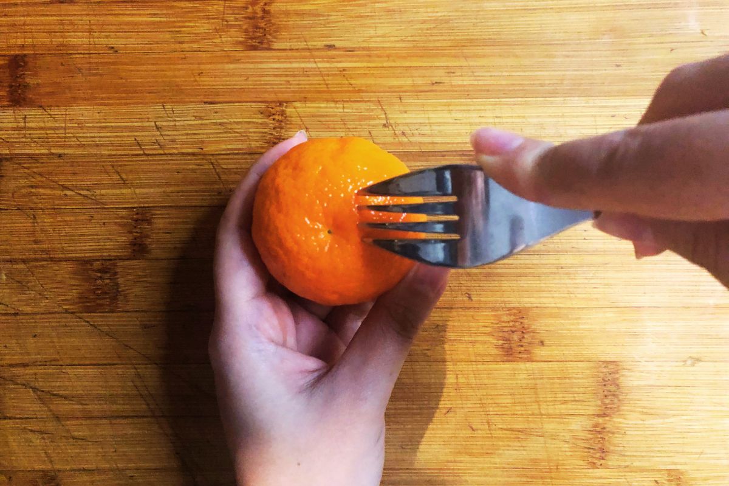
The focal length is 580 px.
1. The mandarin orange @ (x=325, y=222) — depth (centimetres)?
21.3
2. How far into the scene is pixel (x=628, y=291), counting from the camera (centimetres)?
27.7
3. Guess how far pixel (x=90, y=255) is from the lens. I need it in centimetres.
28.3
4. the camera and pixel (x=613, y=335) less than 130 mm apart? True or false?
false
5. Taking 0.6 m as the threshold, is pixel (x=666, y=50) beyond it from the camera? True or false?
false
